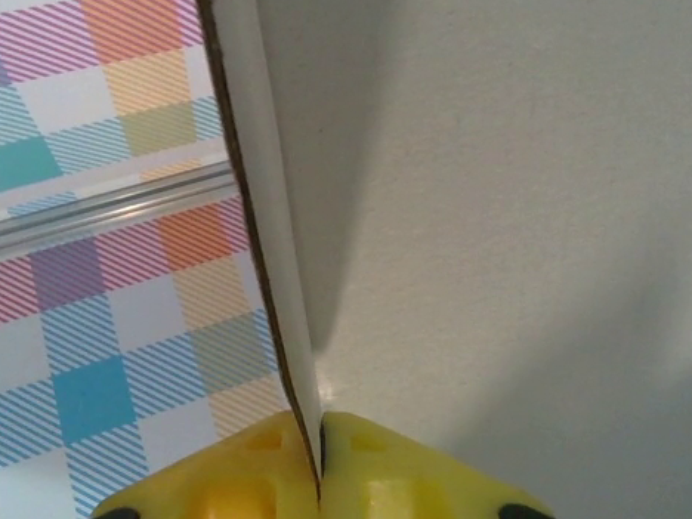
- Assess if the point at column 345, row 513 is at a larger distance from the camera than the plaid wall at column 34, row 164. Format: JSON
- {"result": false}
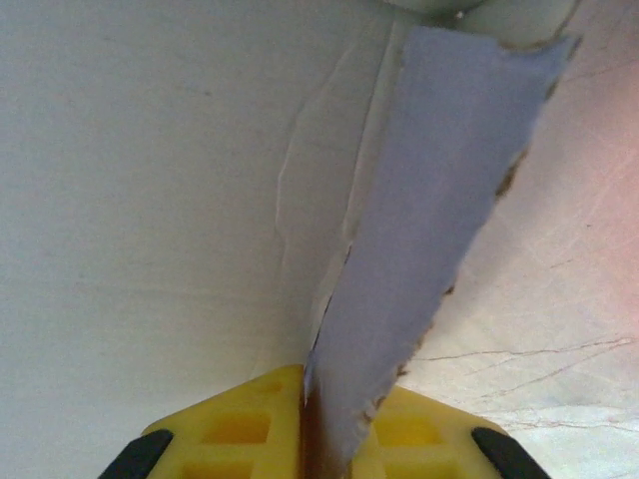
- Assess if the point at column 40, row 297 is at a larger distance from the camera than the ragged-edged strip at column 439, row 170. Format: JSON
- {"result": true}
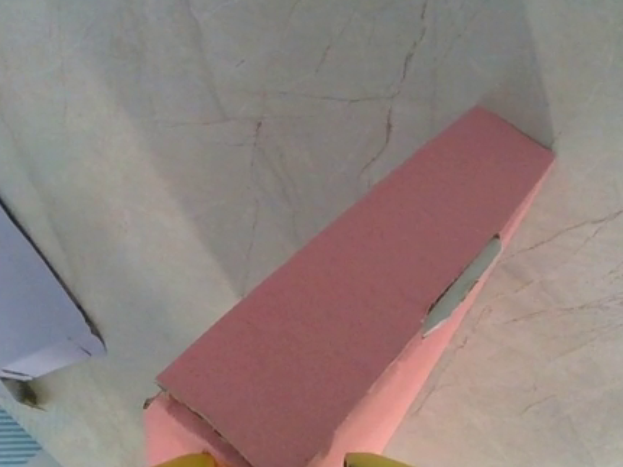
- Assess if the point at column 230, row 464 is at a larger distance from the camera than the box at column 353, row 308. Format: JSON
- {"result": false}
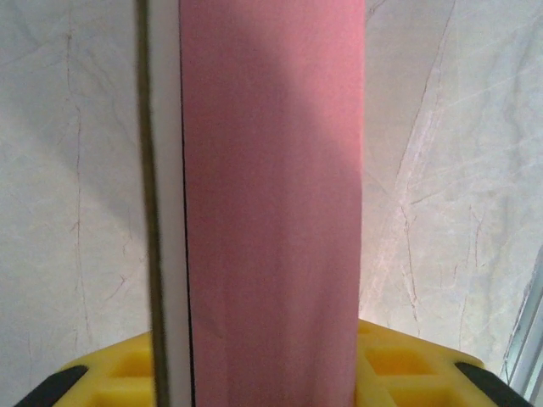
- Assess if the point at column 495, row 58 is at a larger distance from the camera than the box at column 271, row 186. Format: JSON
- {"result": true}
